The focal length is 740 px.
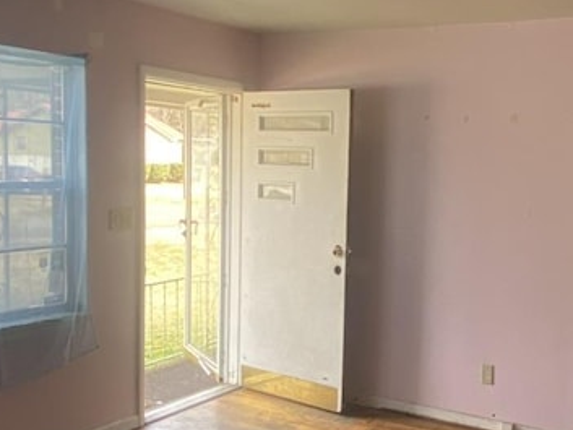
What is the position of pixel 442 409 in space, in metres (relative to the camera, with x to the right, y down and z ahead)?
(0.93, 1.17, 4.34)

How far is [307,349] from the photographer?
15.2 ft

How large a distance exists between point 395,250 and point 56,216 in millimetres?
1931

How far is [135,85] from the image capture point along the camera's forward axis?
4138 millimetres

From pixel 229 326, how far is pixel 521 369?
6.58ft

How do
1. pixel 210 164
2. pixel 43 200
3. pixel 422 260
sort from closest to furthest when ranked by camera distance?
pixel 43 200
pixel 422 260
pixel 210 164

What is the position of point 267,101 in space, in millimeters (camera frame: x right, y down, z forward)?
(-114, -710, 4745)

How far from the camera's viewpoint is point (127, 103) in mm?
4103

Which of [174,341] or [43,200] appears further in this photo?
[174,341]

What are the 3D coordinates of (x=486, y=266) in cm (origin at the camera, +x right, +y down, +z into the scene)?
(114, 30, 414)

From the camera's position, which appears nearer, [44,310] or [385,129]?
[44,310]

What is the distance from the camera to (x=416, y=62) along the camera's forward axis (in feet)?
14.3

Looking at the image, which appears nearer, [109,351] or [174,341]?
[109,351]

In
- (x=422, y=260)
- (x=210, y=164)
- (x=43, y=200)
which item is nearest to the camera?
(x=43, y=200)

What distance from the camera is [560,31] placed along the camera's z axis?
382cm

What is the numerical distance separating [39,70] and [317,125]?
160 cm

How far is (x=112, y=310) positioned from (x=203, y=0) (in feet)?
5.57

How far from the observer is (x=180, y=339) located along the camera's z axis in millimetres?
5988

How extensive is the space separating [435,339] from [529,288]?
2.22 ft

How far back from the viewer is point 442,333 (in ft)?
14.2

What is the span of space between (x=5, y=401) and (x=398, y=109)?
260 cm

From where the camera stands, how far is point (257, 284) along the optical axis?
16.1 feet

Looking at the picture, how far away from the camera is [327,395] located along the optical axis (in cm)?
455
